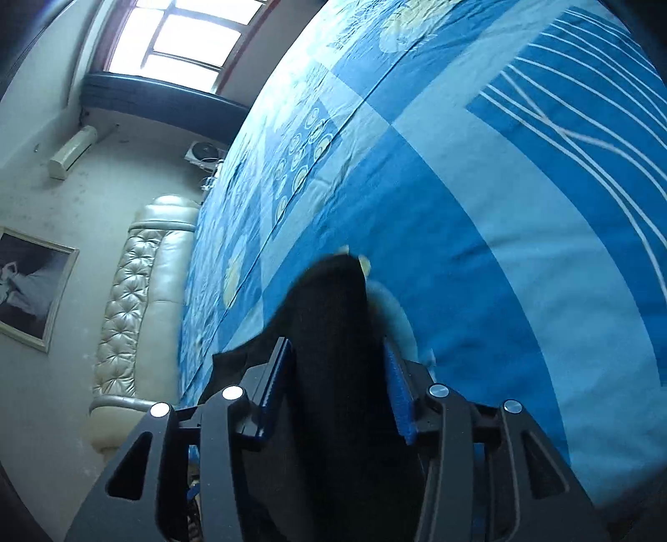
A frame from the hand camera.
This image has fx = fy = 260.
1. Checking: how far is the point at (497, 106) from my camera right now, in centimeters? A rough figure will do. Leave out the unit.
8
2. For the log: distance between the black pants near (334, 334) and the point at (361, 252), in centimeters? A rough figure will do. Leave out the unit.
5
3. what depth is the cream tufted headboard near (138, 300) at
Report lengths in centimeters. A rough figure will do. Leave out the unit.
120
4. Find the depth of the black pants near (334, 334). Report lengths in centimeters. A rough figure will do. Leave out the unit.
11
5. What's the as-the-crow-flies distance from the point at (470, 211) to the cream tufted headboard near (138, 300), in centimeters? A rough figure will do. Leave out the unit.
168
